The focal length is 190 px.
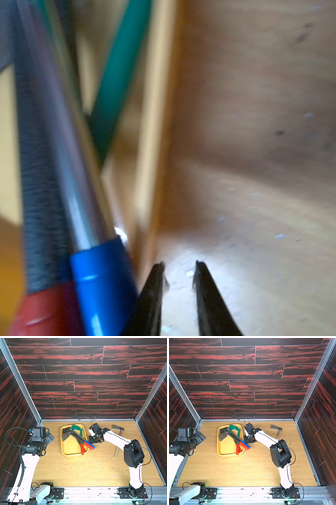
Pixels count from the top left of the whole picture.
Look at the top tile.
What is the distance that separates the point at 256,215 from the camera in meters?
0.149

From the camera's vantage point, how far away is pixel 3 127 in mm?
217

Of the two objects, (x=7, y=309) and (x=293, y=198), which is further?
(x=7, y=309)

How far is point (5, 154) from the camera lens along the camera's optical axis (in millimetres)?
220

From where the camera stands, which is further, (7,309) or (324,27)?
(7,309)

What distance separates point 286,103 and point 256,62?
37 millimetres

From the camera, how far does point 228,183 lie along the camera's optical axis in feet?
0.503

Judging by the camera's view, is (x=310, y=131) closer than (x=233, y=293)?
Yes

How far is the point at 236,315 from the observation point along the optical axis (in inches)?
6.26

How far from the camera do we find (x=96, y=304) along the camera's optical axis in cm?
8.4

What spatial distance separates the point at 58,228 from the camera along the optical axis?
0.335ft

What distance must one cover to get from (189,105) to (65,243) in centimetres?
12.6

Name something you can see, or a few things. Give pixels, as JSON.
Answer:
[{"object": "stocked storage box", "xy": [153, 117]}]

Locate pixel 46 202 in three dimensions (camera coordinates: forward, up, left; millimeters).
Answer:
(106, -18, 66)

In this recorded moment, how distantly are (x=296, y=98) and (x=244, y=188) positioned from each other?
73 mm

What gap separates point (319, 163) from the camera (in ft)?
0.438

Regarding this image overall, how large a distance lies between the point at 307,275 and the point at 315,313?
29 millimetres

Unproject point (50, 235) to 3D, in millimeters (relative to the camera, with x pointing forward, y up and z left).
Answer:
(101, -33, 61)
